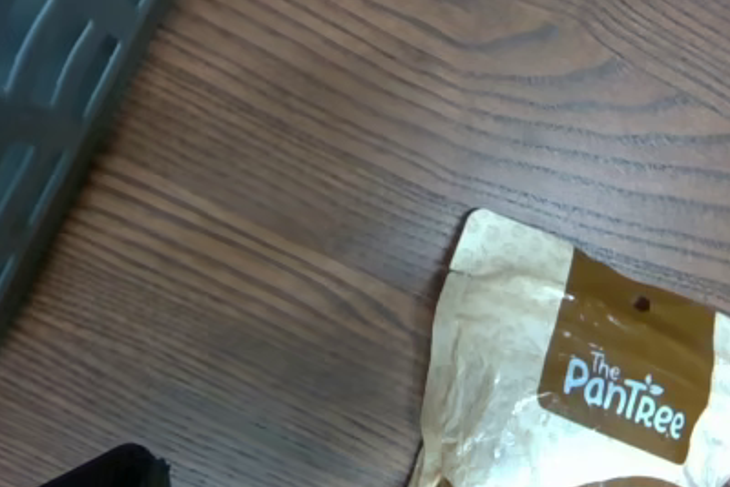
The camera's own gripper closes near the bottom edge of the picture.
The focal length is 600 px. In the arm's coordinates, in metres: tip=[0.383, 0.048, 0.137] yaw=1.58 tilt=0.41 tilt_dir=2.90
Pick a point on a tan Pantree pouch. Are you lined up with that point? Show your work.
Tan Pantree pouch: at (606, 389)
Spot straight below the gripper: (401, 334)
Gap right in the image ~ 0.073 m
Gap up in the image ~ -0.016 m
Image right, in the arm's axes = (cos(yaw), sin(yaw)) = (cos(1.58), sin(1.58)) = (-0.009, 1.000)
Image up, in the arm's axes = (-sin(yaw), cos(yaw)) = (-1.000, -0.009)
Move = gap right * image right + gap up * image up = 0.073 * (-0.009, 1.000) + (-0.016) * (-1.000, -0.009) = (0.015, 0.073) m
New position = tip + move = (0.383, 0.048) + (0.015, 0.073) = (0.398, 0.121) m
Distance to move = sqrt(0.015**2 + 0.073**2) = 0.075 m
Lined up (within 0.02 m)? 0.075 >= 0.02, so no
